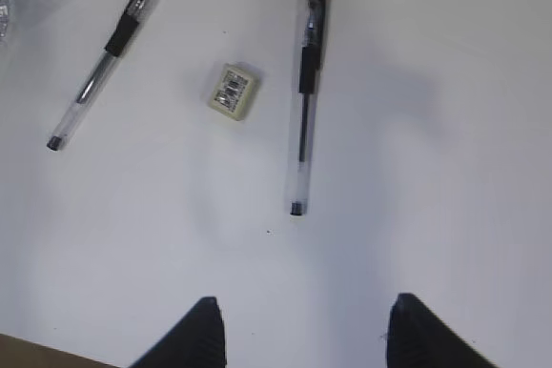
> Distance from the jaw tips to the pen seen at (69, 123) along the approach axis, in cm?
24.7 cm.
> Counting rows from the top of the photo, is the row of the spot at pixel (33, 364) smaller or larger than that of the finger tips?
Larger.
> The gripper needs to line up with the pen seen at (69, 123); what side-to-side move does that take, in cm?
Left by 16.7 cm.
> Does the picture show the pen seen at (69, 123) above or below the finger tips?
Above.
